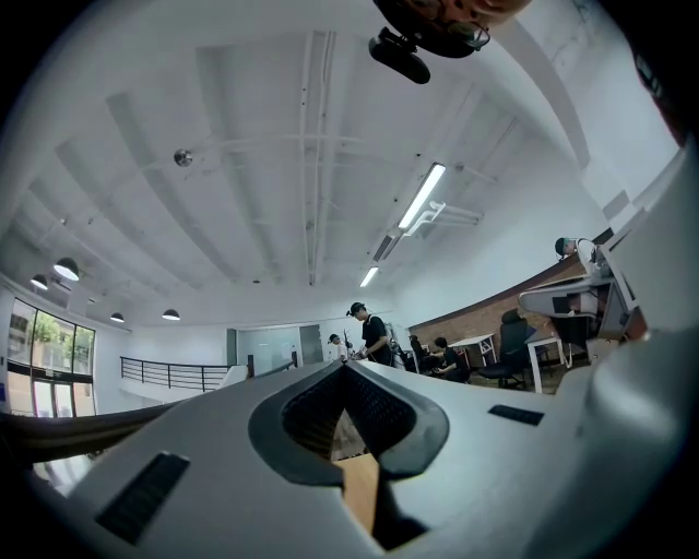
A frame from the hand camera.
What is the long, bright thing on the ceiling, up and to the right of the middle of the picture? A ceiling light
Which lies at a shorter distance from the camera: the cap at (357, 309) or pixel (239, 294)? The cap at (357, 309)
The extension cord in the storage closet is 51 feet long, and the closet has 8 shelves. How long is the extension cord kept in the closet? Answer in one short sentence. The extension cord is 51 feet long.
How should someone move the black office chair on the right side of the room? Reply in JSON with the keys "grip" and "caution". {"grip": "hold the backrest with both hands", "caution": "push it slowly and keep clear of the nearby tables and people"}
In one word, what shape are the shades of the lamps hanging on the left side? Dome
